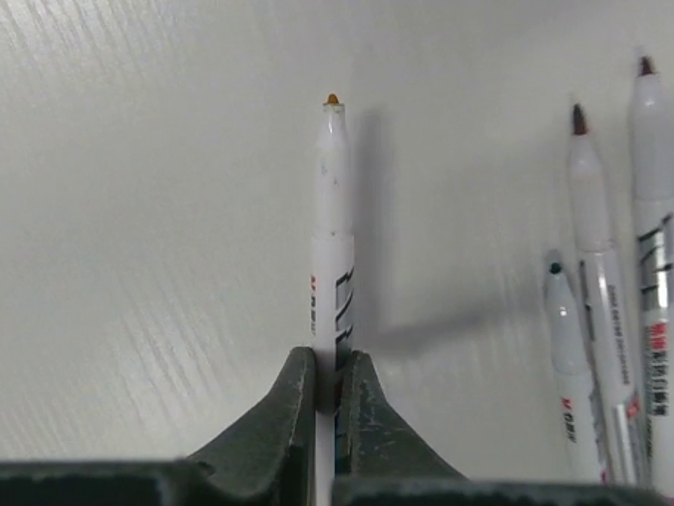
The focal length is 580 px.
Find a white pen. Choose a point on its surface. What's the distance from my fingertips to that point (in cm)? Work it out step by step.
Where the fingertips would meet: at (365, 366), depth ≈ 14.9 cm
White pen: at (600, 266), depth ≈ 14.8 cm
Ahead = object depth - fingertip depth = 14.8 - 14.9 = -0.1 cm
Right of the fingertips ≈ 6.0 cm
Down from the fingertips ≈ -2.6 cm
Total distance = √(ahead² + right² + down²) = √((-0.1)² + 6.0² + (-2.6)²) = 6.5 cm
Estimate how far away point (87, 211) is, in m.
0.146
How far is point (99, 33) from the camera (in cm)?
13.1
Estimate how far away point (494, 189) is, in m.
0.145
